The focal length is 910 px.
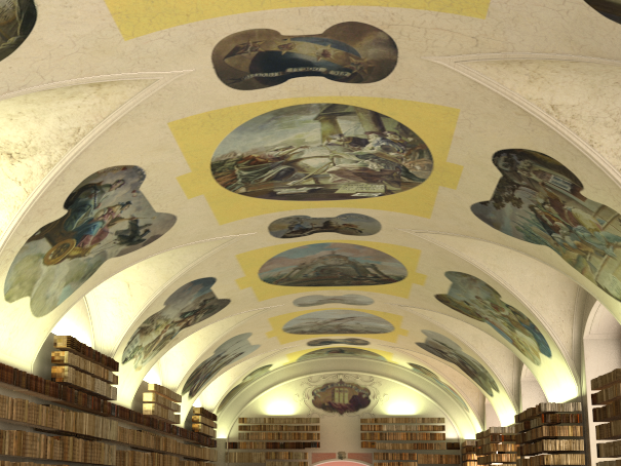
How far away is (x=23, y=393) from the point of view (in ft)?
53.3

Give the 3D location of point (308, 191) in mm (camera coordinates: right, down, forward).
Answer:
(-50, -787, 17623)

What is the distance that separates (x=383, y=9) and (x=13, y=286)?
25.3ft

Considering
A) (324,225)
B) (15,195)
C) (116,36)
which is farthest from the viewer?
(324,225)

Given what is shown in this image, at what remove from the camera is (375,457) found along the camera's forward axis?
36704 mm

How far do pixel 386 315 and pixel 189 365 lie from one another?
647 cm

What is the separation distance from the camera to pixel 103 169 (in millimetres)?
14040

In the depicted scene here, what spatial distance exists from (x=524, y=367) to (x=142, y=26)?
2014 cm

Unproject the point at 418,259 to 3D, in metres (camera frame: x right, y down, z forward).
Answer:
(2.50, 0.63, 21.60)

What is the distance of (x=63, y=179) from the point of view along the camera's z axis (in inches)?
534

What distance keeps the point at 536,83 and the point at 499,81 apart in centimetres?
46

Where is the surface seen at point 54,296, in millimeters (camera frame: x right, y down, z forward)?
(-4730, 1155, 16500)

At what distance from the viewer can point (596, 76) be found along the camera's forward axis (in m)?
11.8

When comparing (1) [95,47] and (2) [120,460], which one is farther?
(2) [120,460]

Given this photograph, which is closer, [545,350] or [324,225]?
[324,225]

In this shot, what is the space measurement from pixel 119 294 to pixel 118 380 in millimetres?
2954

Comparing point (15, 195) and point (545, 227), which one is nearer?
point (15, 195)

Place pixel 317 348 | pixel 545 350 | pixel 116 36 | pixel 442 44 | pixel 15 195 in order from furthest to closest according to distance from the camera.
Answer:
pixel 317 348 → pixel 545 350 → pixel 15 195 → pixel 442 44 → pixel 116 36

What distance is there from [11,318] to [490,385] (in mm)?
18844

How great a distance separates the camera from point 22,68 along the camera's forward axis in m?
10.7

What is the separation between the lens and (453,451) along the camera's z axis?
123 feet

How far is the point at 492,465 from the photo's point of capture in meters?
27.6

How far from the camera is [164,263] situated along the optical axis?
20.3 meters
